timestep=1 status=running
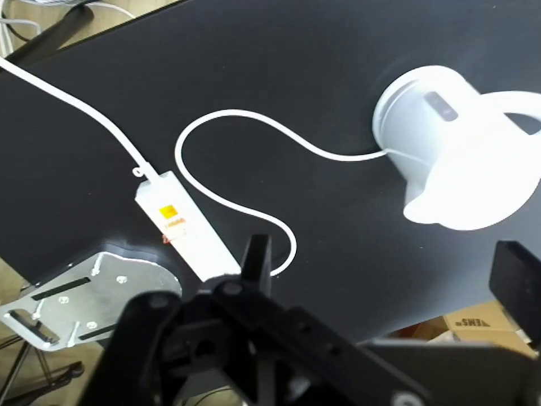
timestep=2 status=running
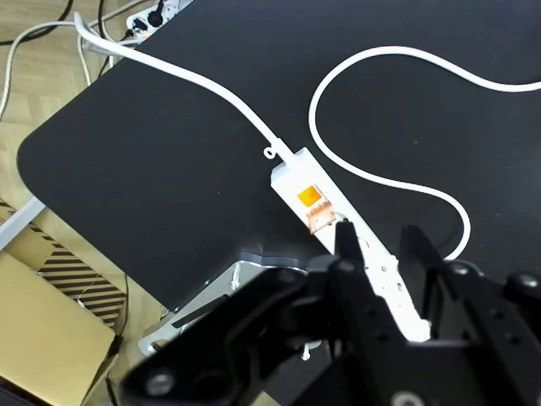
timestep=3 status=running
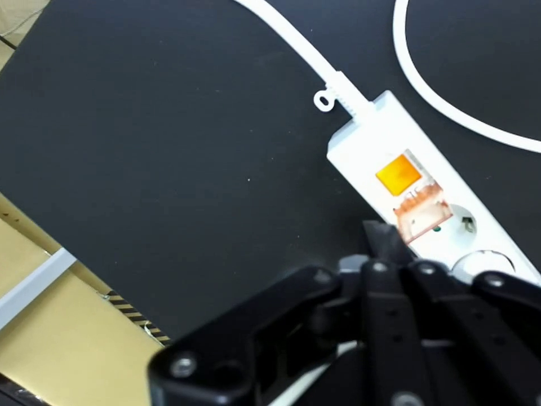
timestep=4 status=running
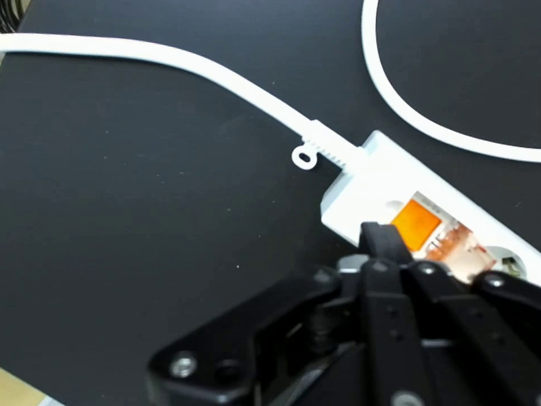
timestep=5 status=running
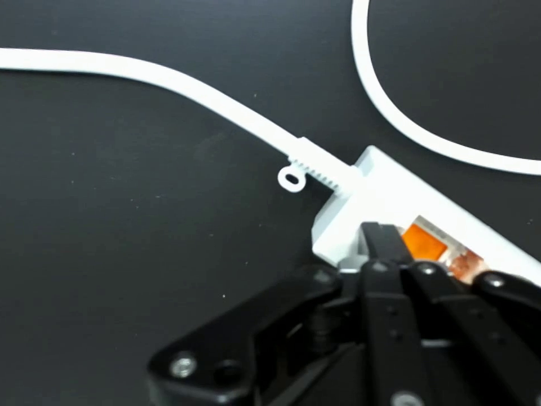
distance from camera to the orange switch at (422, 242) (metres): 0.17
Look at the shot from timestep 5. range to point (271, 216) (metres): 0.21
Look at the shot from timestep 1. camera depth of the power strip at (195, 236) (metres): 0.60
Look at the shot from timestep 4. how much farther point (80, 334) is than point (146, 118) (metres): 0.06
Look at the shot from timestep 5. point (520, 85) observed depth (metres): 0.18
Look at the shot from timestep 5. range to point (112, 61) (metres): 0.20
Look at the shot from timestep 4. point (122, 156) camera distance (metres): 0.24
